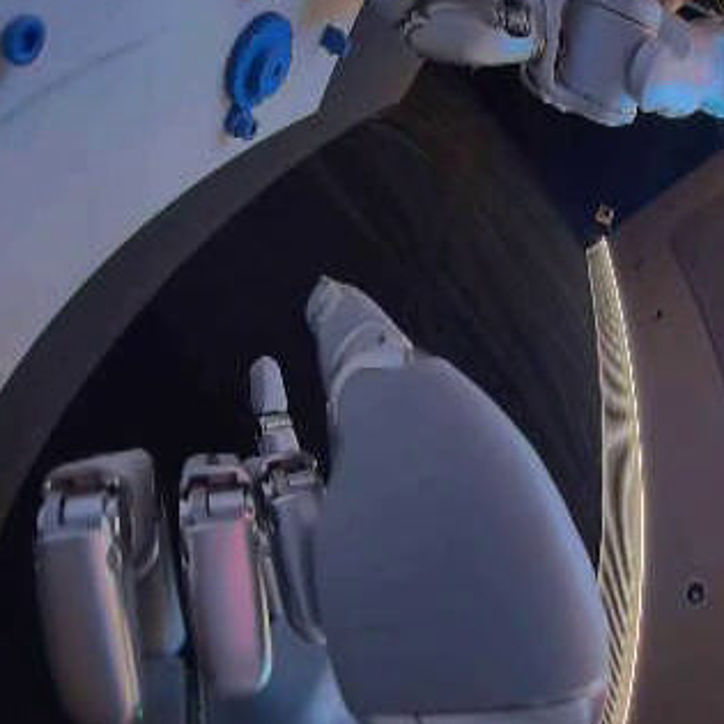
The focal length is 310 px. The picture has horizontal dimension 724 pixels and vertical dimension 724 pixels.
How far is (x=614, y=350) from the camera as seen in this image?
5.276 ft

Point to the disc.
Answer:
[253, 60]

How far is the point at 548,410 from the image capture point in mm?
1198

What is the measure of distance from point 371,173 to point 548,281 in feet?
3.68

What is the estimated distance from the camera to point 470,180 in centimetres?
149.2

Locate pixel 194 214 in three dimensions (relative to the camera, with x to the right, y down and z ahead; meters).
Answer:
(-0.157, -0.117, 0.263)

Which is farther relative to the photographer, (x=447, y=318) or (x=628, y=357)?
(x=628, y=357)

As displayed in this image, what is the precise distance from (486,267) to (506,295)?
0.448ft

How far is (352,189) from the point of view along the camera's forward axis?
103.5cm

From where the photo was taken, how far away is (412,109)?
1496 millimetres

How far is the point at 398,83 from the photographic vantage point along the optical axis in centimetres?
57.6

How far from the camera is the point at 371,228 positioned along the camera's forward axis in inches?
39.72

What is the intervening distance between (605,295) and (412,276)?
1.81m

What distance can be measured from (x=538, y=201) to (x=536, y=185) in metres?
0.21

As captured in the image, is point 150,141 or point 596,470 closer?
point 150,141

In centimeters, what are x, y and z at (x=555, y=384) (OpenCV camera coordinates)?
(89.5, 5.8, 128.5)

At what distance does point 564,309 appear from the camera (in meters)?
1.59

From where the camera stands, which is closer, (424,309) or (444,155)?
(424,309)
